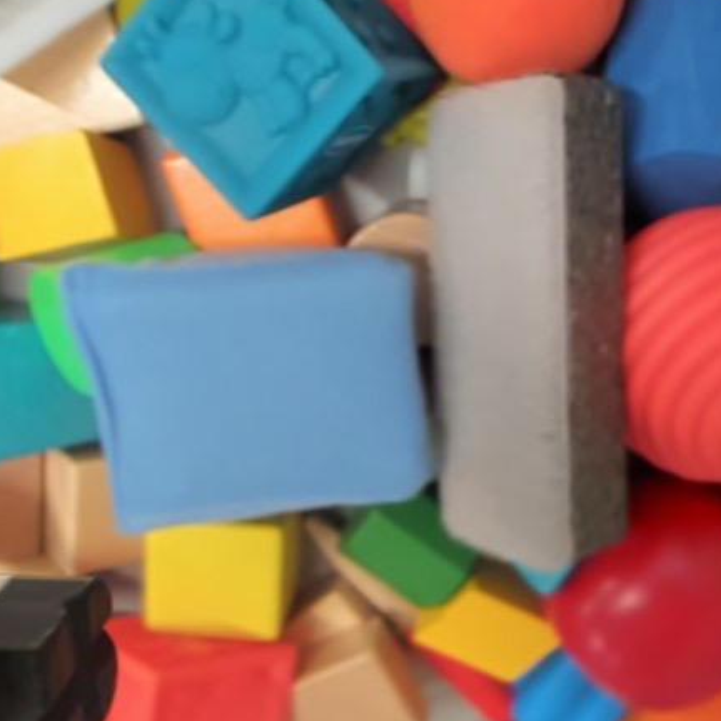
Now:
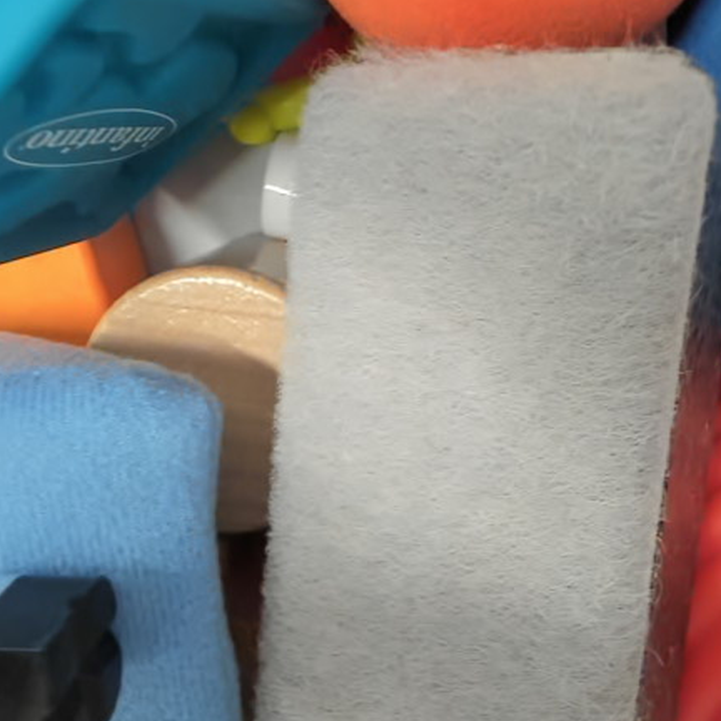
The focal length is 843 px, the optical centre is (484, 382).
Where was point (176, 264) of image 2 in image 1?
[352, 210]
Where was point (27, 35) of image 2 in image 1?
[349, 101]
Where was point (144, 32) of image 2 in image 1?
[380, 94]
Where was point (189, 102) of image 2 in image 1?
[381, 120]
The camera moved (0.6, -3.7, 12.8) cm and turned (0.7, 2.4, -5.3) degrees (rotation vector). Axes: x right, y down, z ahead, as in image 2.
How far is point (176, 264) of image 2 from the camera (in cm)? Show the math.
Match in image 1: (352, 210)
Lens distortion: small
Corrected for the turn = (352, 210) rotated by (-0.7, -2.4, 5.3) degrees = (332, 206)
Parallax in x = 332 − 176 = 156 px
Pixels from centre = 332 − 484 = -152 px
Depth = (focal length × move right − pixels from centre × move ahead) ÷ parallax = (843 × 0.6 − (-152) × 12.8) ÷ 156 = (505.8 − (-1945.6)) ÷ 156 = 2451.4 ÷ 156 = 15.7 cm
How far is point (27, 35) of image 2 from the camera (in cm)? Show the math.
Match in image 1: (349, 101)
Lens distortion: small
Corrected for the turn = (349, 101) rotated by (-0.7, -2.4, 5.3) degrees = (339, 98)
Parallax in x = 339 − 27 = 312 px
Pixels from centre = 339 − 484 = -145 px
Depth = (focal length × move right − pixels from centre × move ahead) ÷ parallax = (843 × 0.6 − (-145) × 12.8) ÷ 312 = (505.8 − (-1856)) ÷ 312 = 2361.8 ÷ 312 = 7.6 cm
